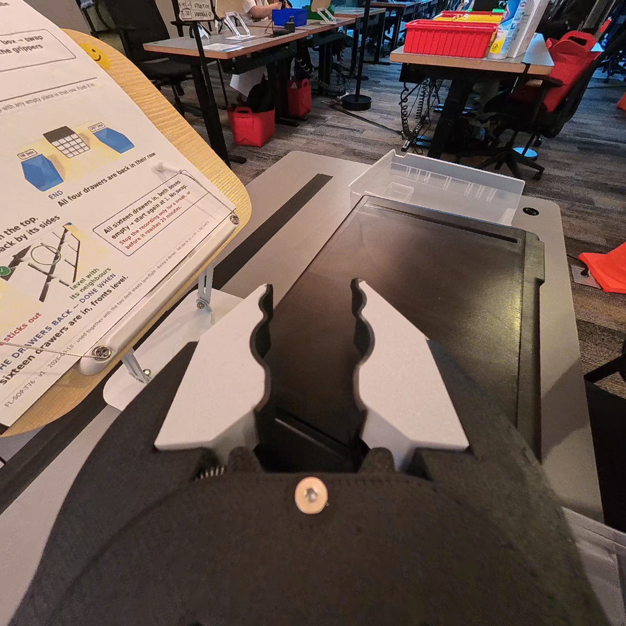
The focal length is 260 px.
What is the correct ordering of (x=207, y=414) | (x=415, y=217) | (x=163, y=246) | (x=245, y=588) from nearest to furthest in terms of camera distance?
1. (x=245, y=588)
2. (x=207, y=414)
3. (x=415, y=217)
4. (x=163, y=246)

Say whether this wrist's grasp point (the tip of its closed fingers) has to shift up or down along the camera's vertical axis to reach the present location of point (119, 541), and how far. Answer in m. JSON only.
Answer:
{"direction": "down", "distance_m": 0.053}

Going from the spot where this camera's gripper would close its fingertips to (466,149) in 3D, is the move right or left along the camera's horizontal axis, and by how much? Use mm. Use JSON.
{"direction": "right", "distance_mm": 1417}

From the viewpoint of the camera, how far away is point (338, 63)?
385.8cm

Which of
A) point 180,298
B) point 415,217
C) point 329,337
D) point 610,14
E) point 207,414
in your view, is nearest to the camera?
point 207,414

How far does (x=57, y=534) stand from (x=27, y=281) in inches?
8.96

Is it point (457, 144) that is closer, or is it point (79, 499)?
point (79, 499)

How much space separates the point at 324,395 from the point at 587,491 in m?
0.367

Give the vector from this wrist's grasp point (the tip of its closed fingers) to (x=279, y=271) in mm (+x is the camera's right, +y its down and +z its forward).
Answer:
(-64, -64, 356)

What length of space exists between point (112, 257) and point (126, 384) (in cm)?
21.5

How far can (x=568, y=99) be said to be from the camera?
1.586 metres

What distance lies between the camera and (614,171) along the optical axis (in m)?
2.275

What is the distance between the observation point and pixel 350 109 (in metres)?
3.274

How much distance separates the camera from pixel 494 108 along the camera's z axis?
1.805m

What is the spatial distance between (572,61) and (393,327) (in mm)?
2426

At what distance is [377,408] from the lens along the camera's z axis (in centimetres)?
6.9

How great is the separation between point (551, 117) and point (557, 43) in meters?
0.370

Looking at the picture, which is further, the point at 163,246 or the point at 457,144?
the point at 457,144

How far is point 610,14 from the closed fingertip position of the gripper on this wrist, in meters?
3.280

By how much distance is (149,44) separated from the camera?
1.919 m

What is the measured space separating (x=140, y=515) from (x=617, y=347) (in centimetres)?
179.9

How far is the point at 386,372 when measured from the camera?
0.080 metres

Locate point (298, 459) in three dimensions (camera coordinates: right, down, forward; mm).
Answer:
(-7, 68, 122)

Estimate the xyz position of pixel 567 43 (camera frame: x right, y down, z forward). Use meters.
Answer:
(1.419, -1.503, 1.466)

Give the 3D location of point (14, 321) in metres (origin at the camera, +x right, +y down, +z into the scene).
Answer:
(-0.208, 0.006, 0.183)

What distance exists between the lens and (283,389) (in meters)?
0.142

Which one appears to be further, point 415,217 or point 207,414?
point 415,217
